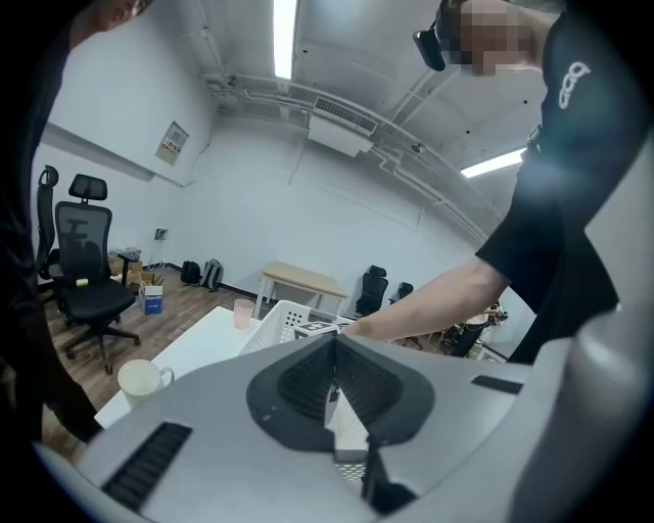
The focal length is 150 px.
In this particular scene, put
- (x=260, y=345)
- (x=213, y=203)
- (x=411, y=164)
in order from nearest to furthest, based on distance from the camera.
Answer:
(x=260, y=345) < (x=213, y=203) < (x=411, y=164)

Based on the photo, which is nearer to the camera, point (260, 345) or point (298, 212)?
point (260, 345)

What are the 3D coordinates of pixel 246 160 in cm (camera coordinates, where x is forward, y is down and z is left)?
(215.0, -166.4, 140.8)

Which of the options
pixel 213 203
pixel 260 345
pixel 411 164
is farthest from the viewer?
pixel 411 164

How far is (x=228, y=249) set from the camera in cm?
225.7

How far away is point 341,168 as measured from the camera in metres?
2.486

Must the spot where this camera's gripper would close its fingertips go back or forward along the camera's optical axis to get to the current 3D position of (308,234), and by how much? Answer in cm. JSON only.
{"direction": "forward", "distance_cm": 240.3}

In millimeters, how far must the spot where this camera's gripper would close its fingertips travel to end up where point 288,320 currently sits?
348

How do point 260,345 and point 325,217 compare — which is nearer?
point 260,345

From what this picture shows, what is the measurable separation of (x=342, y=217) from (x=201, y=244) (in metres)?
2.444

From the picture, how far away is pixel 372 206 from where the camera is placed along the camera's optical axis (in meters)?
2.664

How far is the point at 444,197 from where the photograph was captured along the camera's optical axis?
2269mm

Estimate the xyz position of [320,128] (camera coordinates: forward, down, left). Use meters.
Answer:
(1.844, -1.915, 0.149)

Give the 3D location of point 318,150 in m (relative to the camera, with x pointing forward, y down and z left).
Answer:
(2.372, -1.911, 0.215)

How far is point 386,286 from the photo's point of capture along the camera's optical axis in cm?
273.6

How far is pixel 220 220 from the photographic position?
85.46 inches

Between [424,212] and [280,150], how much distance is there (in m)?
3.025

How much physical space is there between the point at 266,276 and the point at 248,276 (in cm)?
110.6

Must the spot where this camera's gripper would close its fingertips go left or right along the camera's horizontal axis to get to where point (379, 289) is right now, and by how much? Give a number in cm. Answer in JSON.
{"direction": "right", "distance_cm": 87.1}

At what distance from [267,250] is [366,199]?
1927 millimetres

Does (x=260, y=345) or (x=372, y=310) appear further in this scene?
(x=372, y=310)

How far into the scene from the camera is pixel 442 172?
2304mm

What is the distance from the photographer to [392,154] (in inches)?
81.46

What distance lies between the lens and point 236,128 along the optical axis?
200.5cm

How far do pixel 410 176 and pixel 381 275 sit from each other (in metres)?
1.758

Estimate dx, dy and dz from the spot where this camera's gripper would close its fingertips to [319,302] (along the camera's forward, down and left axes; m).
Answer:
(2.565, 0.716, 0.207)

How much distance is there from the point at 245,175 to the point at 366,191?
2.097 m
